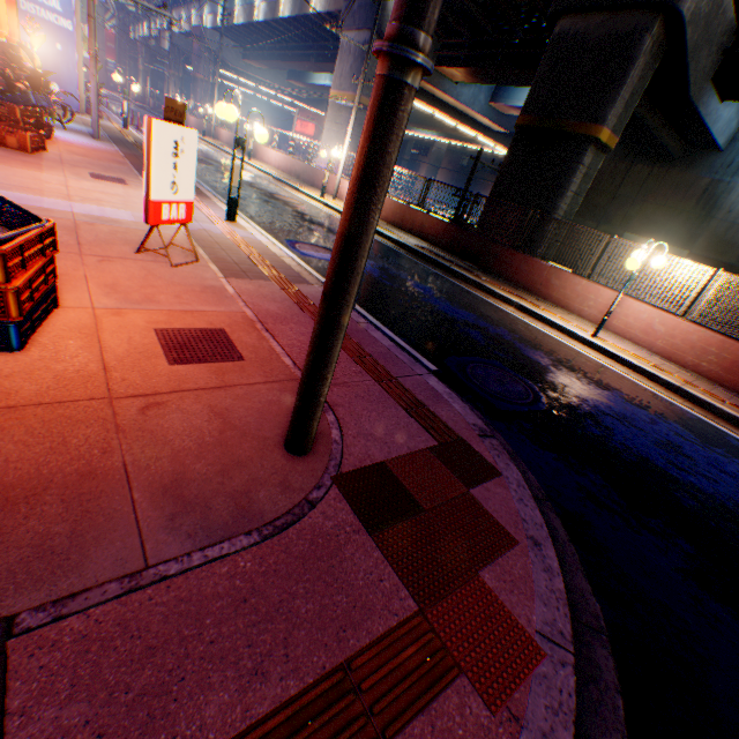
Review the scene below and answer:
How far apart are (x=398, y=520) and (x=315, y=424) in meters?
0.85

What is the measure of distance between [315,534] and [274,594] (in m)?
0.41

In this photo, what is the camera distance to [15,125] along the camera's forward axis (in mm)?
8453

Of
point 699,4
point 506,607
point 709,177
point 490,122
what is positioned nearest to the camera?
point 506,607

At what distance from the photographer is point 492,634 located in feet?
6.49

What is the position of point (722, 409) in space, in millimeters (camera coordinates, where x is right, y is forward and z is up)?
(6798, 7121, -768)

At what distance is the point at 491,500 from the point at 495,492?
126 millimetres

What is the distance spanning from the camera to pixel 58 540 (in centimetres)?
175

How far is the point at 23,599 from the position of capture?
5.01 feet

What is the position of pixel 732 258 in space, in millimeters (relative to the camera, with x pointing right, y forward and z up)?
(15894, 16172, 4877)

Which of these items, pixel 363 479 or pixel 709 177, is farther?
pixel 709 177

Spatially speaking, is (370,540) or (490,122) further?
(490,122)

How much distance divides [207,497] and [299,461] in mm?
663

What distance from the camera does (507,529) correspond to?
8.81 ft

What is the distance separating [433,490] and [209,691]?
5.84ft

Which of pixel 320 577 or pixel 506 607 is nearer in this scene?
pixel 320 577

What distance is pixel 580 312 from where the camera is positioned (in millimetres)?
10773

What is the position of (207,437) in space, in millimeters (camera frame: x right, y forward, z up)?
(-1139, 2594, -474)

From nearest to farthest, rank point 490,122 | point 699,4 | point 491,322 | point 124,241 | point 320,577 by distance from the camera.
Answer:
point 320,577
point 124,241
point 491,322
point 699,4
point 490,122

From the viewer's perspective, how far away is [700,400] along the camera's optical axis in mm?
7359

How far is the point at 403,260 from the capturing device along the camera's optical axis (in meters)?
11.7

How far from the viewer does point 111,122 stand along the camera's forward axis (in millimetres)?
19016

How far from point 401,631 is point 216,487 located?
131cm
